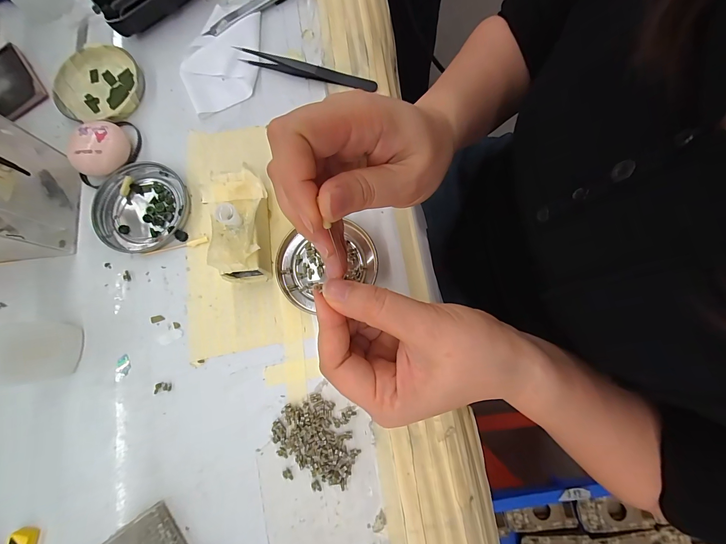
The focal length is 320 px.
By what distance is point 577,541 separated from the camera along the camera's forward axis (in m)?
0.45

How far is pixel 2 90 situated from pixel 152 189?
17.9 centimetres

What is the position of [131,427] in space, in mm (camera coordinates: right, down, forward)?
(-178, 120, 244)

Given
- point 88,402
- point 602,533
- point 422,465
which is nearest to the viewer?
point 422,465

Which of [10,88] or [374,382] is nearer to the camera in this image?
[374,382]

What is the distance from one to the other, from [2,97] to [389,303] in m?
0.41

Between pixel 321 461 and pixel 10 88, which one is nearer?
pixel 321 461

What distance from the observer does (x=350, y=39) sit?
0.962ft

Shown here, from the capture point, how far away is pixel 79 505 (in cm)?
23.7

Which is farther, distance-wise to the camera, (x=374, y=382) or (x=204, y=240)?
(x=204, y=240)

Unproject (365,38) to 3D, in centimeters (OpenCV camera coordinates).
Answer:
(0.2, -21.7, 29.4)

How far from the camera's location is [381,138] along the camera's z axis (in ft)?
0.49

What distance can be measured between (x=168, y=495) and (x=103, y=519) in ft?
0.17

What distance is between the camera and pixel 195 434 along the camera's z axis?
24.1 centimetres

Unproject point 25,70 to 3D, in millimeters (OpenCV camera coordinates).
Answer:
(-317, -189, 298)

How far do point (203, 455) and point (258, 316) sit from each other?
0.11 metres

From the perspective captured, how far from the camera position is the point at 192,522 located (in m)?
0.23

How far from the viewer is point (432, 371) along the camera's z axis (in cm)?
15.8

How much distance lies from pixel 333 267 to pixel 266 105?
0.20m

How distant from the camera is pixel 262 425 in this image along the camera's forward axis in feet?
0.79

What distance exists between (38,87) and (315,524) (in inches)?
17.64

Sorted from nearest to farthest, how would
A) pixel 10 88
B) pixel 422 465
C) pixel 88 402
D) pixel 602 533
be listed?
pixel 422 465
pixel 88 402
pixel 10 88
pixel 602 533

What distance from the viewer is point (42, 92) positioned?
293 mm
